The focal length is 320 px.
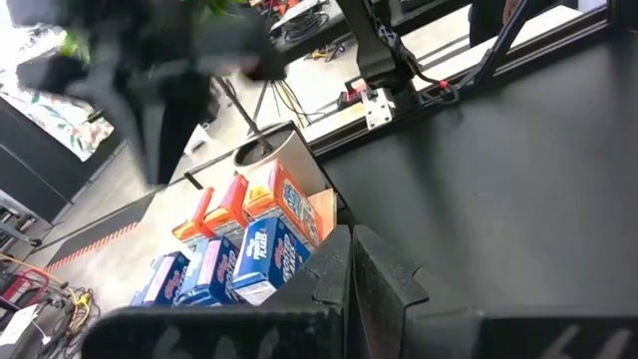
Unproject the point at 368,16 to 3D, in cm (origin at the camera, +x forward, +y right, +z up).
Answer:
(50.3, 7.3, 26.0)

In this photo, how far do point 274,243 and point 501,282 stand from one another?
240 millimetres

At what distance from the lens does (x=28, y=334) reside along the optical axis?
8.019ft

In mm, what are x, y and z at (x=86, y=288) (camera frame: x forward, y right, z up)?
(2735, -2019, -910)

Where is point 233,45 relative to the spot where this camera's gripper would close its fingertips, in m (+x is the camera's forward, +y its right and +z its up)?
(0.071, -0.060, 0.096)

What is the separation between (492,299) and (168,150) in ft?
1.09

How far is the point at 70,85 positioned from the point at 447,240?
40.9cm

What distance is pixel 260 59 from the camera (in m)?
0.19

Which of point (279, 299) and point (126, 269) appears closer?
point (279, 299)

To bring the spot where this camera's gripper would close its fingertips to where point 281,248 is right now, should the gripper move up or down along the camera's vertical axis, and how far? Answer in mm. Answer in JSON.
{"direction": "down", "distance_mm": 44}

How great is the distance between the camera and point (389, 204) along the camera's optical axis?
1.624 feet

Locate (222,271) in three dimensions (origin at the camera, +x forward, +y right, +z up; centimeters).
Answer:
(32.1, -9.9, -8.9)

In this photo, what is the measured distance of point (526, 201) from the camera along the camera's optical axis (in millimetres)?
386

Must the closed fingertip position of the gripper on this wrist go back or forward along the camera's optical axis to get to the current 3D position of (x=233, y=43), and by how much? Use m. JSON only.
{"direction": "forward", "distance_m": 0.071}

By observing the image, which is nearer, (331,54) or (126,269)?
(126,269)

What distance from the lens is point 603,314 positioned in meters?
0.04

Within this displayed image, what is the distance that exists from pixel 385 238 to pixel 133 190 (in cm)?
423.6

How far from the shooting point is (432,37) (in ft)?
8.70

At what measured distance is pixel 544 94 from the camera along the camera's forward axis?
497 mm

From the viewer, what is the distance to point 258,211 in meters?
0.37

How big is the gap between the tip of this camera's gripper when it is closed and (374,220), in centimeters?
38.5

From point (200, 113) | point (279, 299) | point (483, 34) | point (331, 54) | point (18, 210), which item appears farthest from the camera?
point (18, 210)

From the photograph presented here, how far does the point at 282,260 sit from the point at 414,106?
0.44 m

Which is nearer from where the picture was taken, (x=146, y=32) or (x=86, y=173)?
(x=146, y=32)

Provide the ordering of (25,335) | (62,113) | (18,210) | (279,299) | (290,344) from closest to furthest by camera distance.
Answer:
(290,344) → (279,299) → (25,335) → (18,210) → (62,113)

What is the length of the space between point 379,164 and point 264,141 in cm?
20.5

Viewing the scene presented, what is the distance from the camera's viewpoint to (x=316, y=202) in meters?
0.51
